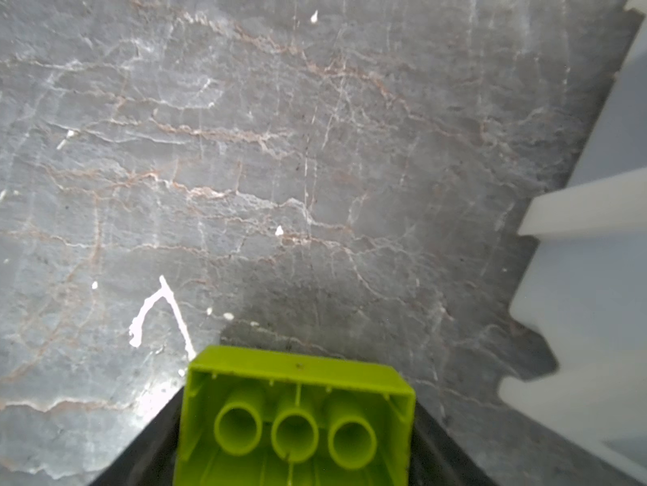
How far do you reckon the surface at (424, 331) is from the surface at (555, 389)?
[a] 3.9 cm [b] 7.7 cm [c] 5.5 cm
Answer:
[a]
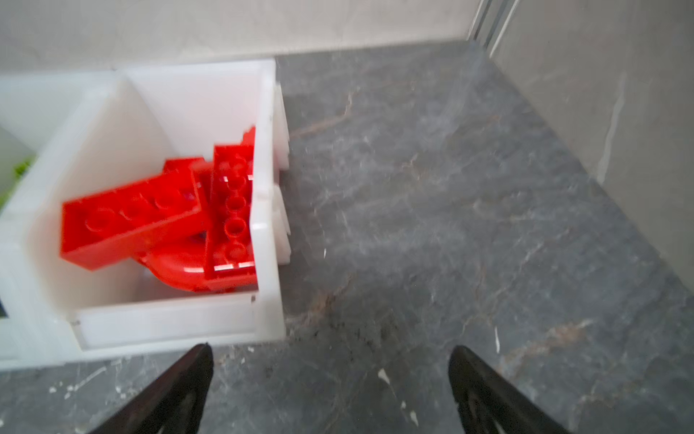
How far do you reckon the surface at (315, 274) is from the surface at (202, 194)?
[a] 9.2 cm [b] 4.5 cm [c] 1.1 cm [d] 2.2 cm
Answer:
[a]
